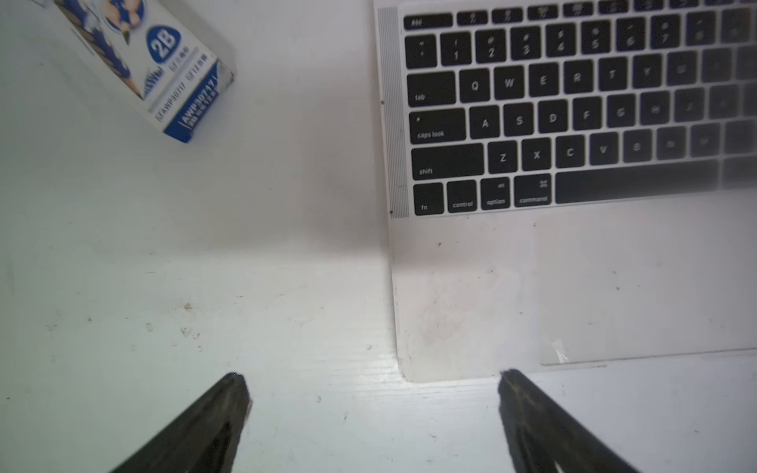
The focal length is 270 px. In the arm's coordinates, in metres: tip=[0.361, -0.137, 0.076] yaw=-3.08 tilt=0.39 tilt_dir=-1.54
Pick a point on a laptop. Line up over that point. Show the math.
Laptop: at (569, 117)
Going straight down, the gripper lands at: (372, 311)
Offset right in the picture: about 0.111 m
Offset up in the picture: about 0.106 m
Picture right, in the arm's axes = (cos(yaw), sin(yaw)) = (cos(-3.08), sin(-3.08)) = (-0.998, -0.062)
Picture up, in the arm's axes = (-sin(yaw), cos(yaw)) = (0.062, -0.998)
Move = offset right * picture right + offset up * picture up = 0.111 * (-0.998, -0.062) + 0.106 * (0.062, -0.998) = (-0.104, -0.113) m
Goal = tip + move = (0.361, -0.137) + (-0.104, -0.113) = (0.257, -0.250) m
Length of the move = sqrt((-0.104)^2 + (-0.113)^2) = 0.154 m
Already lined up (within 0.02 m)? 0.154 >= 0.02, so no
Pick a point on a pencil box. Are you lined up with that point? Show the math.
Pencil box: at (130, 40)
Going straight down, the gripper lands at: (372, 311)
Offset right in the picture: about -0.124 m
Offset up in the picture: about 0.140 m
Picture right, in the arm's axes = (cos(yaw), sin(yaw)) = (cos(-3.08), sin(-3.08)) = (-0.998, -0.062)
Picture up, in the arm's axes = (-sin(yaw), cos(yaw)) = (0.062, -0.998)
Move = offset right * picture right + offset up * picture up = -0.124 * (-0.998, -0.062) + 0.140 * (0.062, -0.998) = (0.132, -0.132) m
Goal = tip + move = (0.361, -0.137) + (0.132, -0.132) = (0.493, -0.269) m
Length of the move = sqrt(0.132^2 + (-0.132)^2) = 0.187 m
Lined up (within 0.02 m)? 0.187 >= 0.02, so no
